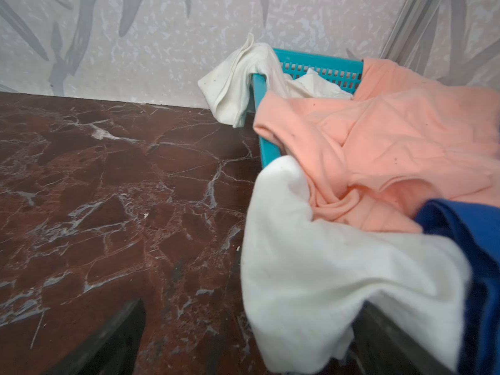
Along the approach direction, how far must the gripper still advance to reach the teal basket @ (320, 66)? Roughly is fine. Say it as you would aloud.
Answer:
Three hundred thirty-two millimetres.
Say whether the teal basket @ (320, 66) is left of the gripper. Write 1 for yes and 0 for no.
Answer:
0
